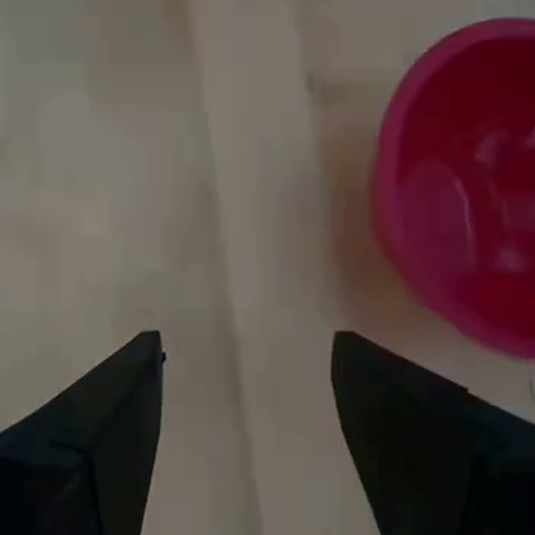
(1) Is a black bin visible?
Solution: No
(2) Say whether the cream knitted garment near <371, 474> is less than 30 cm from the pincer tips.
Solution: Cream knitted garment not visible
